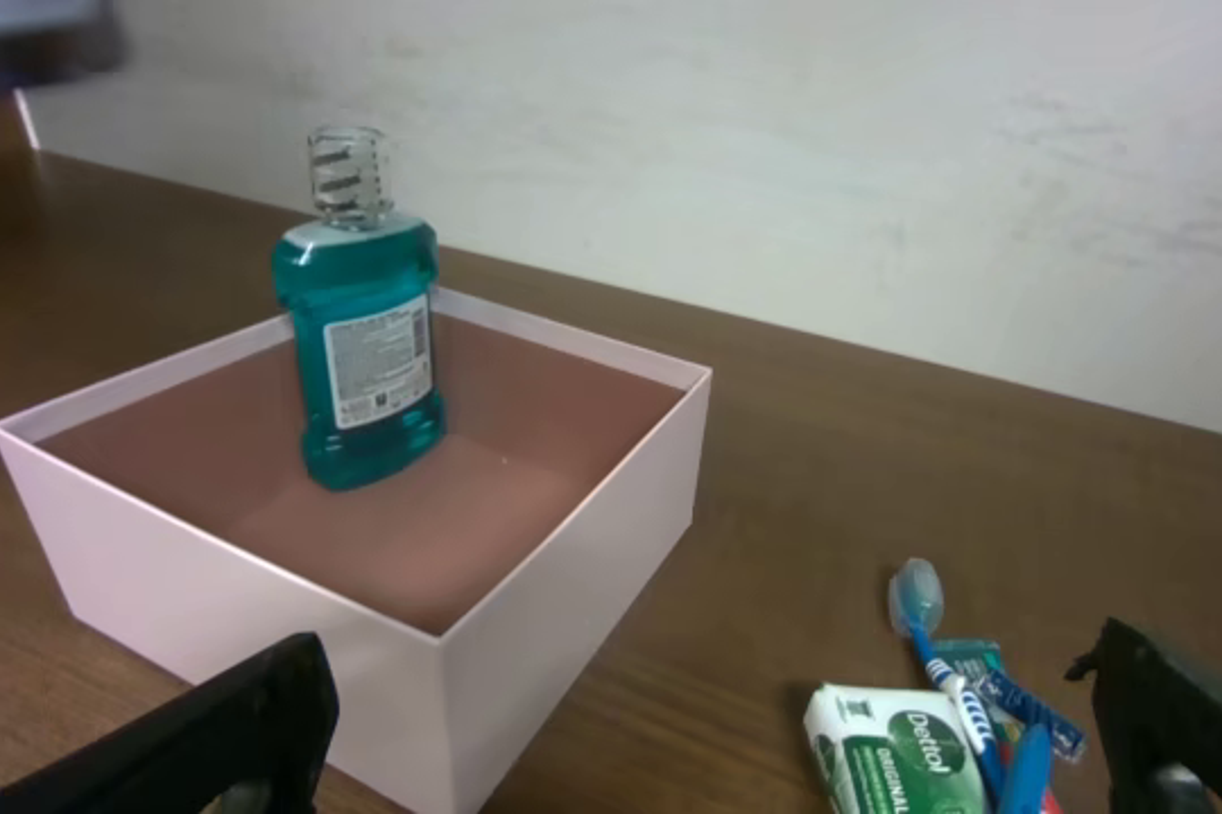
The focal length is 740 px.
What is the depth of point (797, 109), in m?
0.553
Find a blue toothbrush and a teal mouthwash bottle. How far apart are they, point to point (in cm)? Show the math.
Blue toothbrush: pixel (915, 591), depth: about 33.0 cm
Teal mouthwash bottle: pixel (354, 261), depth: about 32.4 cm
Offset in the image plane: about 29.1 cm
Depth offset = 33.0 - 32.4 = 0.6 cm
Total distance = sqrt(offset in the image plane^2 + depth offset^2) = sqrt(29.1^2 + 0.6^2) = 29.1 cm
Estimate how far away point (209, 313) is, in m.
0.537
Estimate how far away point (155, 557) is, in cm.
23.0
